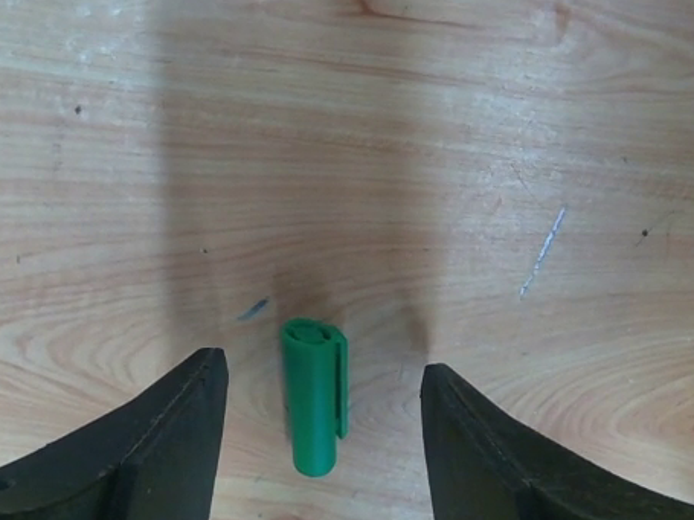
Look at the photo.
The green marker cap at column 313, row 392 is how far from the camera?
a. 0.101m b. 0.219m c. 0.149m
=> c
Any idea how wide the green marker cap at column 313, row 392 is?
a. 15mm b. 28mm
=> a
